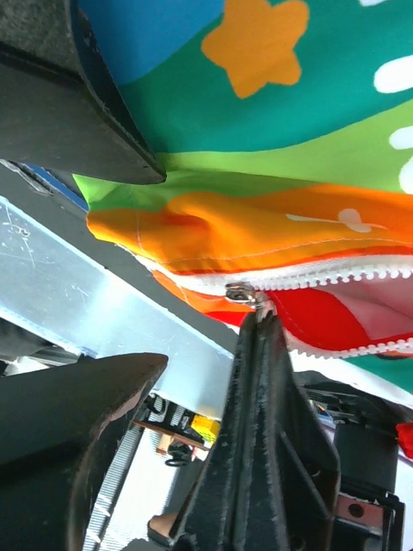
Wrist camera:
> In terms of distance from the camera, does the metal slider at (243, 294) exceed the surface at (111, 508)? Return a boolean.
False
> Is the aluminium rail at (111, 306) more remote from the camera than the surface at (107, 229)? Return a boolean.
True
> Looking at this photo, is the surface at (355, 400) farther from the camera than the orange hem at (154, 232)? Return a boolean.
True
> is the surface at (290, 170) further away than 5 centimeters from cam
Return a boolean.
True
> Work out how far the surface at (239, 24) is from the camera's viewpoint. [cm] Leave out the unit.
8.3
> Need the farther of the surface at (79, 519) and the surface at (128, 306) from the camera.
surface at (128, 306)
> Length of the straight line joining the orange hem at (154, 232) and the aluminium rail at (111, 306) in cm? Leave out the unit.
22.3
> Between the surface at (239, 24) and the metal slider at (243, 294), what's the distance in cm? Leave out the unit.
8.7
